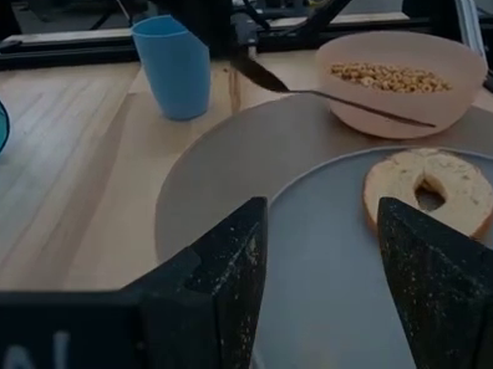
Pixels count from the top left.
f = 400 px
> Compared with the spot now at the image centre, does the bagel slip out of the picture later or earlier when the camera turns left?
earlier
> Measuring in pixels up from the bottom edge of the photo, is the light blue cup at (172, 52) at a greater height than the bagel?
yes
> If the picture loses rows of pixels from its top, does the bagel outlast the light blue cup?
yes
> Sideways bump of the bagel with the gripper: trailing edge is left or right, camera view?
left
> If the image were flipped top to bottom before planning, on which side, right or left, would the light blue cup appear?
left
